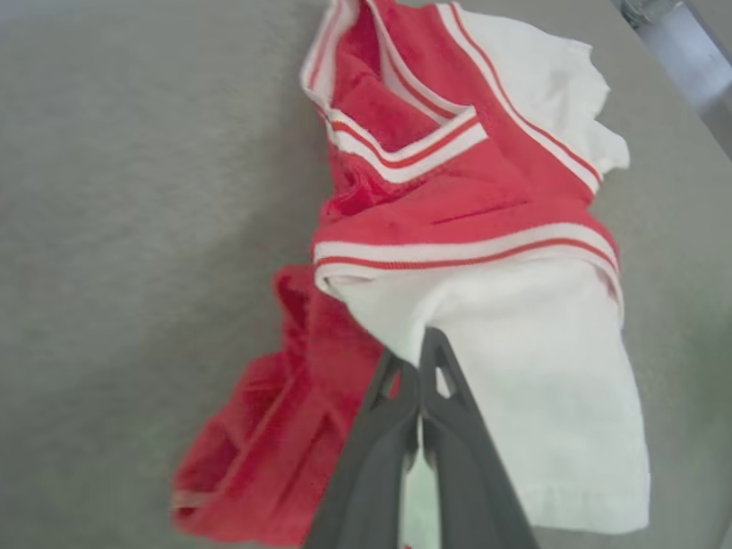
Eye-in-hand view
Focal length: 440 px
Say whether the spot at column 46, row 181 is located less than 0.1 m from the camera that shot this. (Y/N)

N

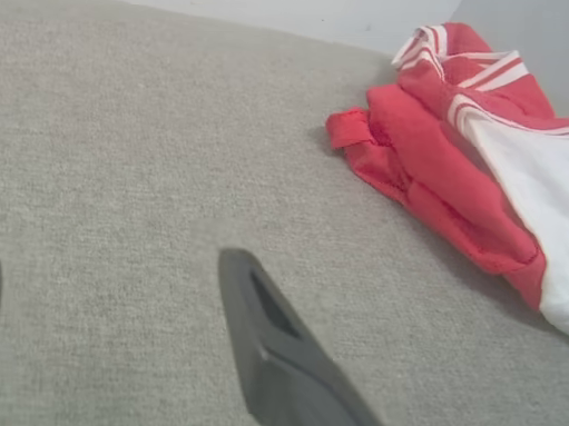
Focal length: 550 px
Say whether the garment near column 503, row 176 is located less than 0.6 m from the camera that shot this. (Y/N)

Y

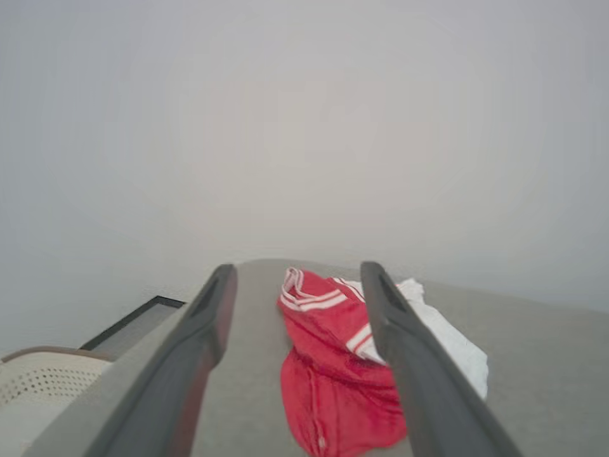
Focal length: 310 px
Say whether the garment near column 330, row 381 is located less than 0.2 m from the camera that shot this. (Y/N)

N

